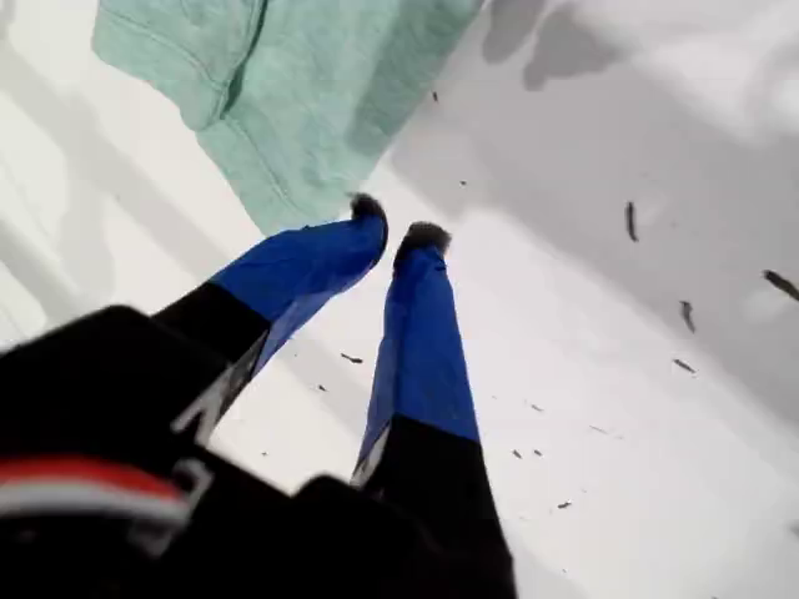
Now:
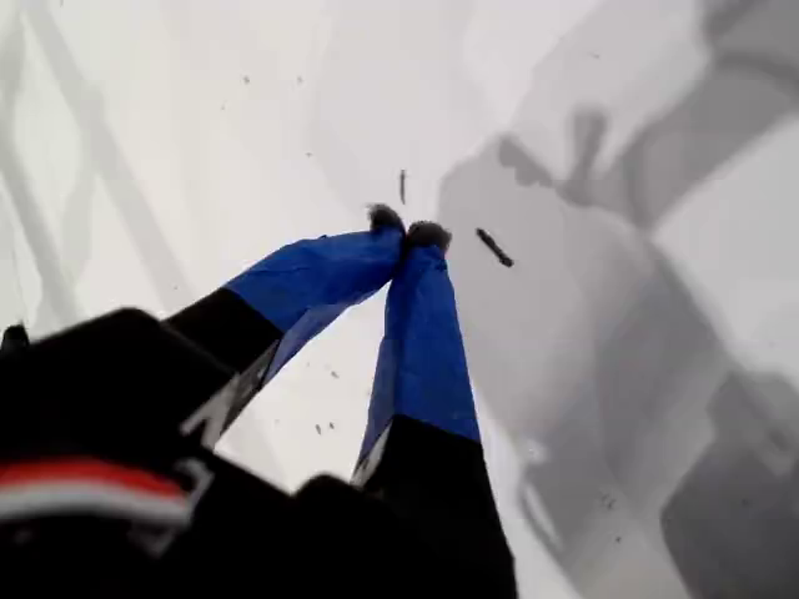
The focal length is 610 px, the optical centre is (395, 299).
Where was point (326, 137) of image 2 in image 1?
[530, 171]
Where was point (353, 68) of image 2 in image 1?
[573, 90]
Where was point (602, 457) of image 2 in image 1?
out of view
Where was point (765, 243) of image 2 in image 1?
out of view
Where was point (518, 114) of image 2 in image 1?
out of view
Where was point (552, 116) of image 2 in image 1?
out of view
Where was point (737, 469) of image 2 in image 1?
out of view
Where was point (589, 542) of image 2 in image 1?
out of view
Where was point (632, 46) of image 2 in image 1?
out of view
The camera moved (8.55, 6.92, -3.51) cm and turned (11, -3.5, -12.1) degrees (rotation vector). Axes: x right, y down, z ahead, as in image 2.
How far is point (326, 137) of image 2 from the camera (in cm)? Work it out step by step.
In image 1: (530, 171)
Lens distortion: small
With the camera's turn undone = (530, 171) rotated by (-11, 3.5, 12.1) degrees = (579, 323)
Disparity in x = 579 - 326 = 253 px
Pixels from centre = 579 - 395 = 184 px
Depth = (focal length × move right - pixels from centre × move ahead) / disparity = (610 × 8.55 - 184 × (-3.51)) / 253 = (5215.5 - (-645.84)) / 253 = 5861.34 / 253 = 23.2 cm
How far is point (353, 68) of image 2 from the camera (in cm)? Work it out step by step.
In image 1: (573, 90)
Lens distortion: small
With the camera's turn undone = (573, 90) rotated by (-11, 3.5, 12.1) degrees = (633, 255)
Disparity in x = 633 - 353 = 280 px
Pixels from centre = 633 - 395 = 238 px
Depth = (focal length × move right - pixels from centre × move ahead) / disparity = (610 × 8.55 - 238 × (-3.51)) / 280 = (5215.5 - (-835.38)) / 280 = 6050.88 / 280 = 21.6 cm
